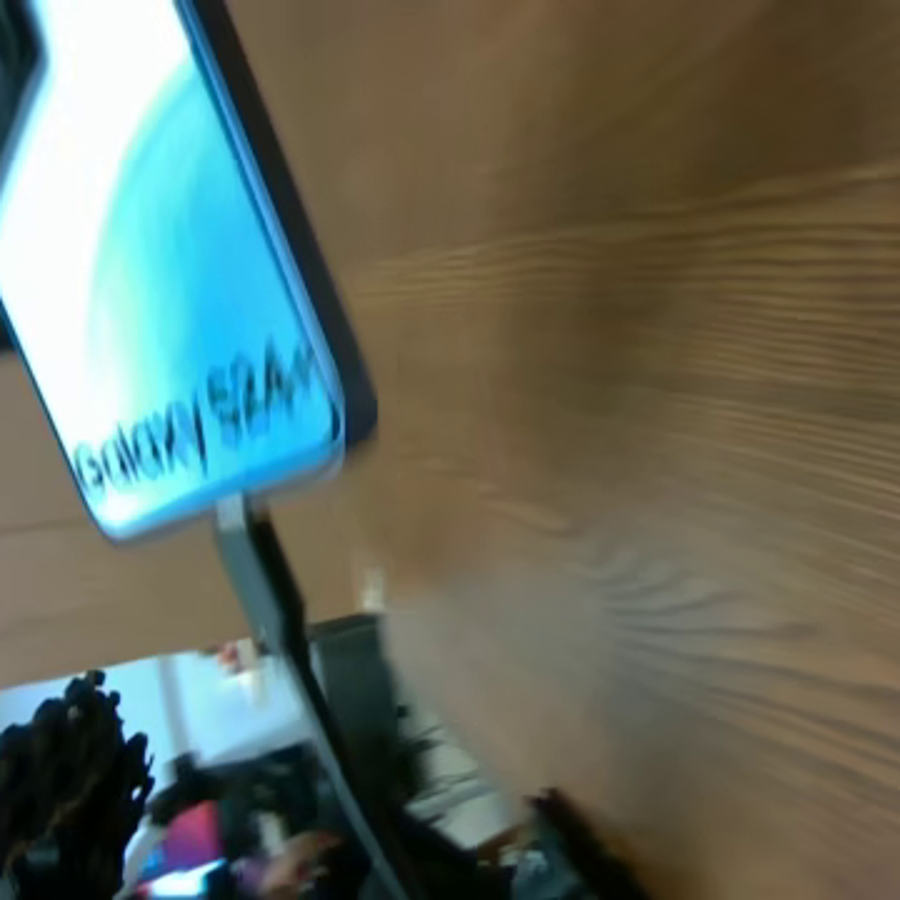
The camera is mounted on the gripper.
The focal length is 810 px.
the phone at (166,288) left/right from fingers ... 56 mm to the left.
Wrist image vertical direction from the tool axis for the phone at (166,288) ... Up.
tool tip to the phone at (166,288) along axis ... 43 mm.
